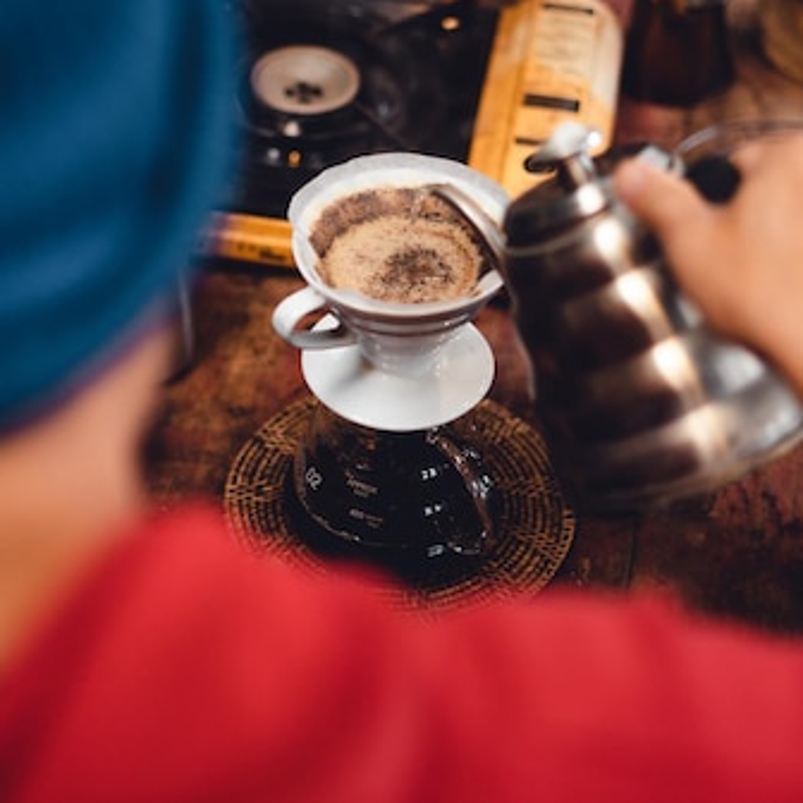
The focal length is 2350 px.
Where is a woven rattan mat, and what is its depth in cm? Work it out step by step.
Pixel: (438, 577)
Edge pixels: (225, 493), (574, 529)
Span in pixels = sqrt((574 - 225)^2 + (529 - 493)^2) = 351 px
True span ≈ 19.3 cm
Distance from the camera = focal length * true span / span in pixels = 2350 * 19.3 / 351 = 129.2 cm
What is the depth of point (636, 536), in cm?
130.1
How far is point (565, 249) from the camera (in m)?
0.977
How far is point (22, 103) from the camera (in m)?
0.747
